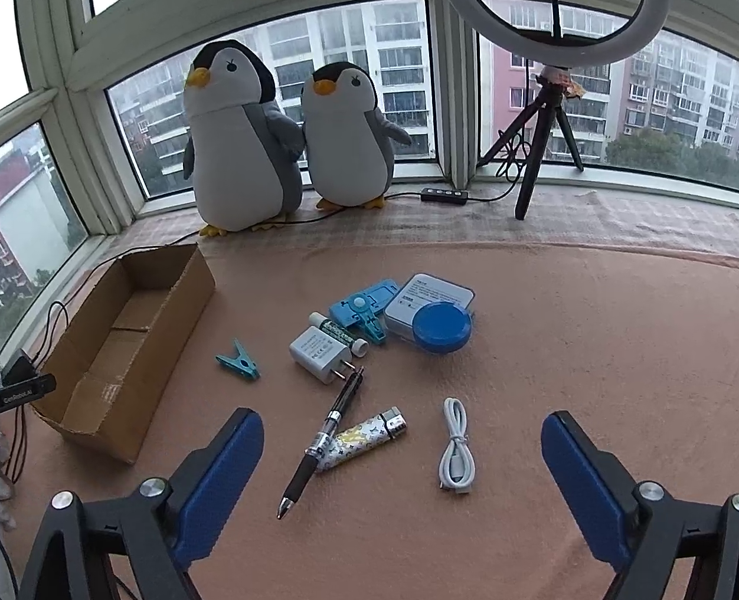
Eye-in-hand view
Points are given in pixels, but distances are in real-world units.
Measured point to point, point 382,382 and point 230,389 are 14.8 cm apart.
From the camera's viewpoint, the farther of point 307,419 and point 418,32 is point 418,32.
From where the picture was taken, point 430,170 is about 56.9 cm away.
